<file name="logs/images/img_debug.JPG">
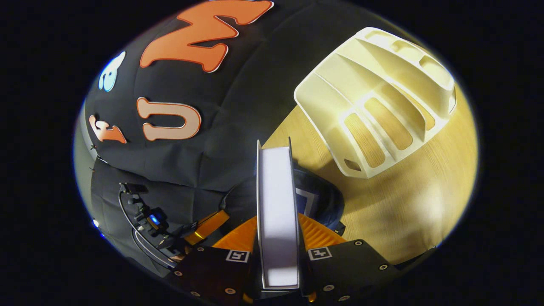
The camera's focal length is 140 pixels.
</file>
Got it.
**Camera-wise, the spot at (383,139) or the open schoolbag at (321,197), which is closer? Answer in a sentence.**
It's the spot at (383,139).

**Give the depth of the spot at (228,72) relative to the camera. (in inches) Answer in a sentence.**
It's 13.5 inches away.

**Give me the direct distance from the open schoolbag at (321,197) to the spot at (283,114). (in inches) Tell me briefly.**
Around 17.5 inches.

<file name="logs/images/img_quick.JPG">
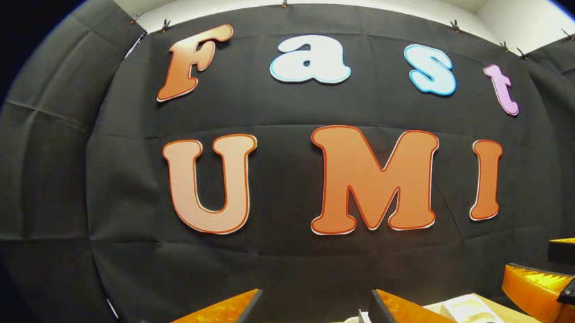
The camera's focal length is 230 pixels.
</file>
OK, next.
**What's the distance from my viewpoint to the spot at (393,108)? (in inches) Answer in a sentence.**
The spot at (393,108) sits about 15.7 inches away.

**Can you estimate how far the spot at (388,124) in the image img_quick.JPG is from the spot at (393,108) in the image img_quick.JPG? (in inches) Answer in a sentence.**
My estimate is 1.7 inches.

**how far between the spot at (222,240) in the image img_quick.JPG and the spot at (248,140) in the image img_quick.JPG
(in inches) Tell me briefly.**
Looks like 9.1 inches.

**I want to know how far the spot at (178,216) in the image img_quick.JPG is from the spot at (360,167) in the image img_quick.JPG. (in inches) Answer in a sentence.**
I'd say 15.6 inches.

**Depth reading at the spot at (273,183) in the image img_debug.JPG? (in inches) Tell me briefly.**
Depth: 5.2 inches.

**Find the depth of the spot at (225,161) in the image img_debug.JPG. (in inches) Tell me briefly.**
Close to 27.2 inches.

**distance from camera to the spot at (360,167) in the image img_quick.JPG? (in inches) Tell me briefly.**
Somewhere near 15.2 inches.

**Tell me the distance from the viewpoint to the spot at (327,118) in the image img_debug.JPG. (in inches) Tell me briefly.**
13.4 inches, roughly.

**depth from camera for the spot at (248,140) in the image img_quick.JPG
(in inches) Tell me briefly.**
Roughly 16.5 inches.

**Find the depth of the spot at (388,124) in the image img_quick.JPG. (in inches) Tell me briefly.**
About 15.6 inches from the camera.

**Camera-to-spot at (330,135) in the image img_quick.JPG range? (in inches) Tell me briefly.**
15.7 inches or so.

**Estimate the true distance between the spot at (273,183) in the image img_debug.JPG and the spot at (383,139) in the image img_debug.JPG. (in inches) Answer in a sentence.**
It comes to 11.7 inches.

